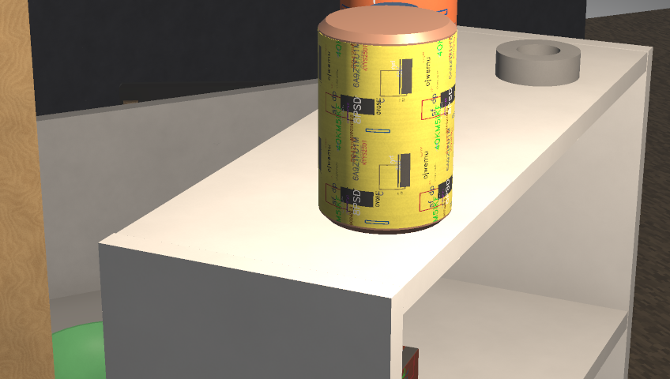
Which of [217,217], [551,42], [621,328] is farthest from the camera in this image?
[621,328]

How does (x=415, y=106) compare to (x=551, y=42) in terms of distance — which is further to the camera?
(x=551, y=42)

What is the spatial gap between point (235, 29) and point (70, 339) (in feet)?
10.210

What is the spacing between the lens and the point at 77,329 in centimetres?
162.5

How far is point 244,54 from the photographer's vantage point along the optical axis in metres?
4.716

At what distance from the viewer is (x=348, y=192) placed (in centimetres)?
78.8

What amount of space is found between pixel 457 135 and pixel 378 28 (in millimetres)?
201

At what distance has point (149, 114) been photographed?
180.6 cm

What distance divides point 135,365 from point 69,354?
842 mm

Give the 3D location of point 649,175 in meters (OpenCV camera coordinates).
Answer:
(1.017, -0.045, 4.795)

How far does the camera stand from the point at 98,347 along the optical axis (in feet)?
5.355

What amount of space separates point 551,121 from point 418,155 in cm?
23.1

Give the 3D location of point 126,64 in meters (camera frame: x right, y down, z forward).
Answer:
(-0.614, -0.368, 4.353)

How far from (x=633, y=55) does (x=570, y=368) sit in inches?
9.66

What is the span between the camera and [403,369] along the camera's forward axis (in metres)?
1.055

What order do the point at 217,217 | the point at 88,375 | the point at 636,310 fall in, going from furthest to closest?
1. the point at 636,310
2. the point at 88,375
3. the point at 217,217

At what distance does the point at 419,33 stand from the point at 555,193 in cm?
49.1

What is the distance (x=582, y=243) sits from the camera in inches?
48.31

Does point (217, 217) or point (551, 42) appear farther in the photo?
point (551, 42)

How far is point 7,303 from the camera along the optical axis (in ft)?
3.144

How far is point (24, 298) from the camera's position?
960 mm

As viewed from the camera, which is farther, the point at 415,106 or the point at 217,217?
the point at 217,217

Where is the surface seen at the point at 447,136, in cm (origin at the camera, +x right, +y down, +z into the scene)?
(6.0, -2.8, 79.1)
